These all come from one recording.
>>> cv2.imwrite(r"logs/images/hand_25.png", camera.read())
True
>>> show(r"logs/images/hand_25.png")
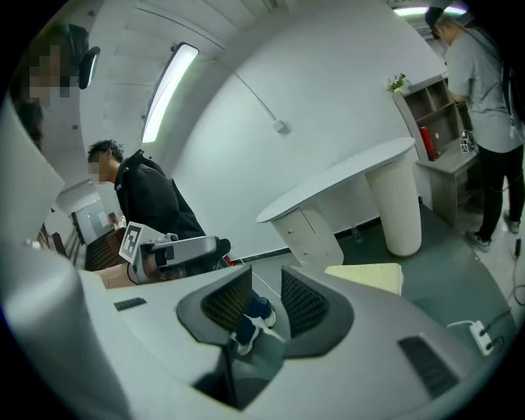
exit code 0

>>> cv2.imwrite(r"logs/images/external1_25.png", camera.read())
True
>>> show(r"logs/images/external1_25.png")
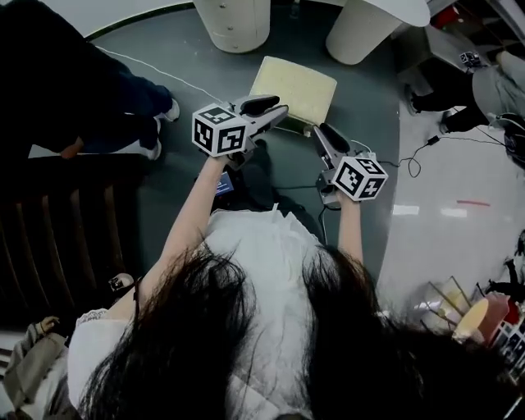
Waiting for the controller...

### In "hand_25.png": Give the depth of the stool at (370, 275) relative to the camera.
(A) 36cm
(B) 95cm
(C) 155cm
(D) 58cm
(A) 36cm

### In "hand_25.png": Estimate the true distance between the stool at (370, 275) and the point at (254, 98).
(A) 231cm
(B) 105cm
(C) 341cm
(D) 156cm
(D) 156cm

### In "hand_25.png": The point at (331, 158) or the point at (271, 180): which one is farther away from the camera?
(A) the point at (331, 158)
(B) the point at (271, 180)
(B) the point at (271, 180)

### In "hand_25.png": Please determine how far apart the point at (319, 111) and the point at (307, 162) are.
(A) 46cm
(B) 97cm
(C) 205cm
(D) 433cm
(A) 46cm

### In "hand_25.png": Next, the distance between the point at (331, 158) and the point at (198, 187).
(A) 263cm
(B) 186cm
(B) 186cm

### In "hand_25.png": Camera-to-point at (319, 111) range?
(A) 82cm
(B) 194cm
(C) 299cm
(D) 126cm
(A) 82cm

